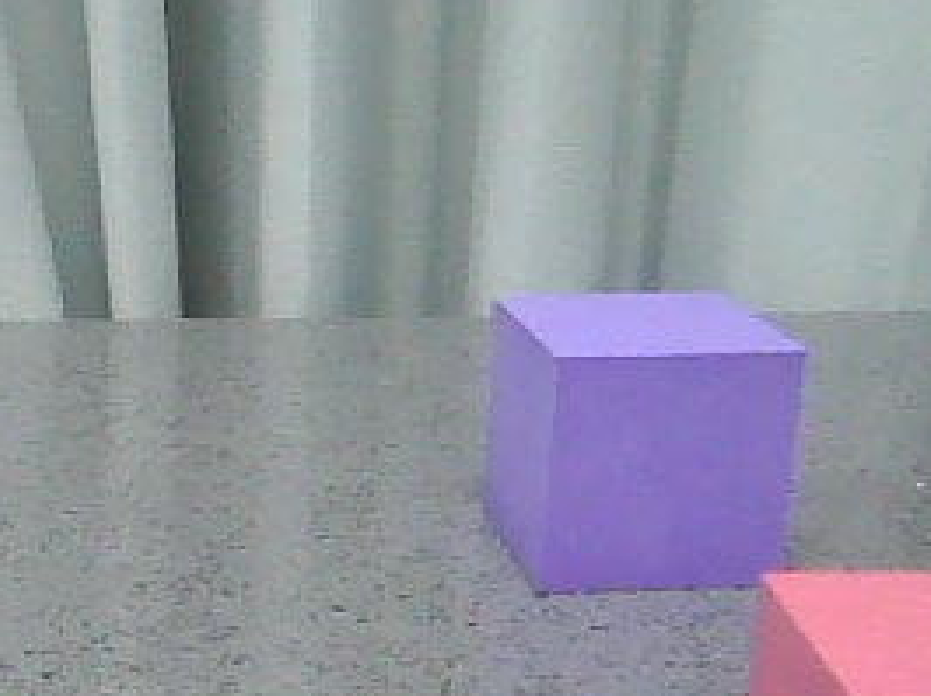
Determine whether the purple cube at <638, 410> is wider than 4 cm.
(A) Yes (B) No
A
